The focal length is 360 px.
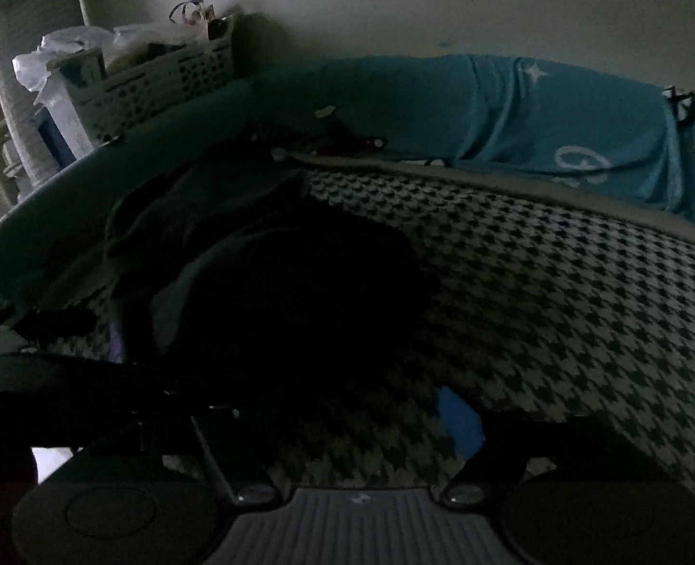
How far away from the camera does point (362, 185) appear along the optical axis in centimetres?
48.8

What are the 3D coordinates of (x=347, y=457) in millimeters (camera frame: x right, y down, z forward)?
(-1, 109, 202)

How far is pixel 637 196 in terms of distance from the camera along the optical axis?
32.8 cm

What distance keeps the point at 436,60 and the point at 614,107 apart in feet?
0.855

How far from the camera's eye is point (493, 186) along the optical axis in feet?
1.373

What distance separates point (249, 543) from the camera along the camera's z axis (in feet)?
0.136

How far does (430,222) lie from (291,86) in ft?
1.306

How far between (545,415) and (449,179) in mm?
337

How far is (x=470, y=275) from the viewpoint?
0.311m

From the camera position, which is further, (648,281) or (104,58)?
(104,58)

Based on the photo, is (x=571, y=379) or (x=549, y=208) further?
(x=549, y=208)

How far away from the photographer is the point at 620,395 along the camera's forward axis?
0.189 metres

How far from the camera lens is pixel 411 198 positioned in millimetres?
435

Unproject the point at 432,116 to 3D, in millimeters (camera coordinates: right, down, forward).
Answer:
(122, -244, 465)

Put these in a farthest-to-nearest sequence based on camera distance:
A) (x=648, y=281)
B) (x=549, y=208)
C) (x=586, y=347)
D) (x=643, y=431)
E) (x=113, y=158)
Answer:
1. (x=113, y=158)
2. (x=549, y=208)
3. (x=648, y=281)
4. (x=586, y=347)
5. (x=643, y=431)

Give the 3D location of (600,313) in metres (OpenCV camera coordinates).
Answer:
(0.218, 0.024, 0.246)

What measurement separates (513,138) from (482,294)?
0.259 m

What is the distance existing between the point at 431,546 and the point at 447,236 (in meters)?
0.345

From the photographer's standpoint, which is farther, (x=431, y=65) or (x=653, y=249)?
(x=431, y=65)

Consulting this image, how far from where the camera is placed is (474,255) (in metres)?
0.333

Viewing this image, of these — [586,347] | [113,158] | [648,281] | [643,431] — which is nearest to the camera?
[643,431]

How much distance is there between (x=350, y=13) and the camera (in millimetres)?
511

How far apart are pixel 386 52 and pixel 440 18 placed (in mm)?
121
